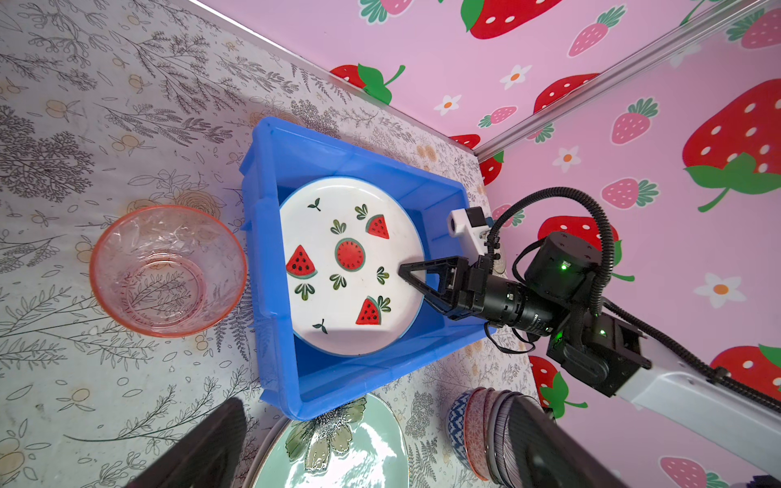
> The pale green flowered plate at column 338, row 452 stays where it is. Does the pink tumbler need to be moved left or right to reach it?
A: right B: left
A
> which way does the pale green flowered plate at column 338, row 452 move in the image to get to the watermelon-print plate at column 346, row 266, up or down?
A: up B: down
A
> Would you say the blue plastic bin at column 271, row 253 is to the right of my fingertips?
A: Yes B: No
B
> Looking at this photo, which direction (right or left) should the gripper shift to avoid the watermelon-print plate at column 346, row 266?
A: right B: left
A
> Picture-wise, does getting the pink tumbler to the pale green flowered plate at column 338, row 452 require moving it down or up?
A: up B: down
B
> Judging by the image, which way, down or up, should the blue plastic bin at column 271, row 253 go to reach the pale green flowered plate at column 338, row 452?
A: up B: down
B
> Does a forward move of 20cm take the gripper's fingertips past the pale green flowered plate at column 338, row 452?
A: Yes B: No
A
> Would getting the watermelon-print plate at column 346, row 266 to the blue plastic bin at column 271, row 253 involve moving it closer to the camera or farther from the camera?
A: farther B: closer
B
